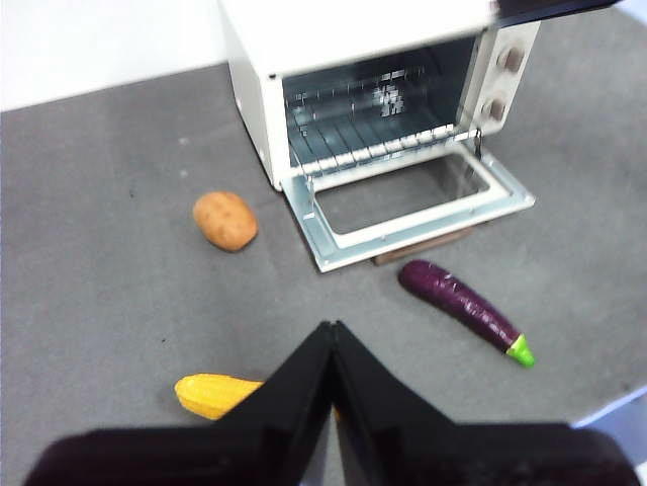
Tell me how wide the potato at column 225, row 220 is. 63 mm.
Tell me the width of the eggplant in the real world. 36 mm.
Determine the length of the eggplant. 154 mm.
